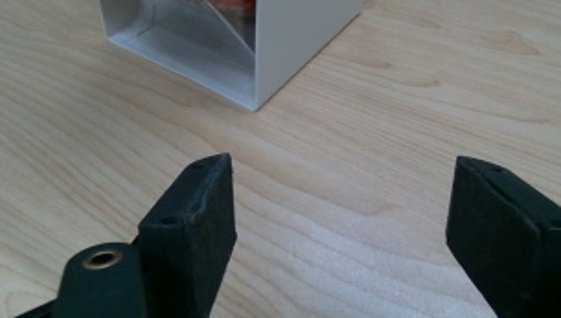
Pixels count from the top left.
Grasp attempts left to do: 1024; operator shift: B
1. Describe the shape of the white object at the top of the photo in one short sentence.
It is rectangular and boxy, with flat sides and straight edges.
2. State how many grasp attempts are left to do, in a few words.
1024 grasp attempts
3. Quick one: the white box @ (x=287, y=13) nearer the lens than the surface at (x=333, y=32)? Yes or no?
yes
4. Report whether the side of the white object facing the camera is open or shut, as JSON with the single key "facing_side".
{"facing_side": "open"}
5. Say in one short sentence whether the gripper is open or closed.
The gripper is open.
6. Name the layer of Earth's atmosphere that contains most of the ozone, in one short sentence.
Most of the ozone is in the stratosphere.
